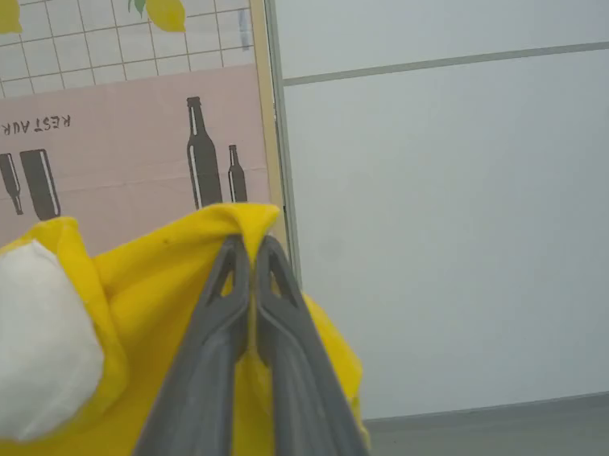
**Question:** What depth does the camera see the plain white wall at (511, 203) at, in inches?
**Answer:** 34.8 inches

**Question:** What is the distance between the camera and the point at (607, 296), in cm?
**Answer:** 98.3 centimetres

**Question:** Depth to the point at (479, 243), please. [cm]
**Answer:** 90.5 centimetres

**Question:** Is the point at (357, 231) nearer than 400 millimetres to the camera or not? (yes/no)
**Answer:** no

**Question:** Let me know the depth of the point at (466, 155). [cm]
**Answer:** 84.0 centimetres

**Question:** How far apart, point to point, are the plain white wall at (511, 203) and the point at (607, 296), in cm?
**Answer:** 33.1 centimetres

